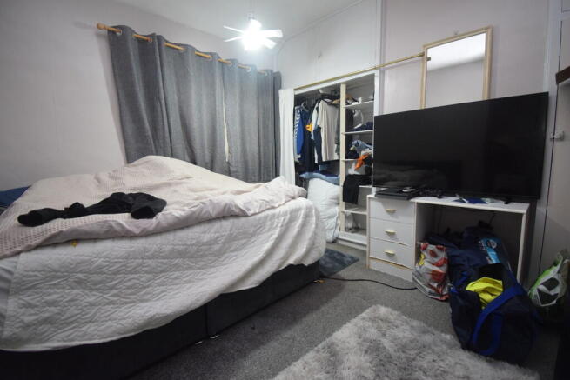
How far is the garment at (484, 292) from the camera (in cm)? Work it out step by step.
Endpoints: (465, 288), (503, 290)
True size ~ 22.9 cm
Size in pixels = sqrt((503 - 465)**2 + (290 - 288)**2) = 38 px
Focal length ~ 240 px
Depth = focal length * true size / size in pixels = 240 * 22.9 / 38 = 144.6 cm
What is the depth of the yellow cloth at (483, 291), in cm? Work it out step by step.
Endpoints: (465, 288), (503, 290)
True size ~ 22.9 cm
Size in pixels = sqrt((503 - 465)**2 + (290 - 288)**2) = 38 px
Depth = focal length * true size / size in pixels = 240 * 22.9 / 38 = 144.6 cm
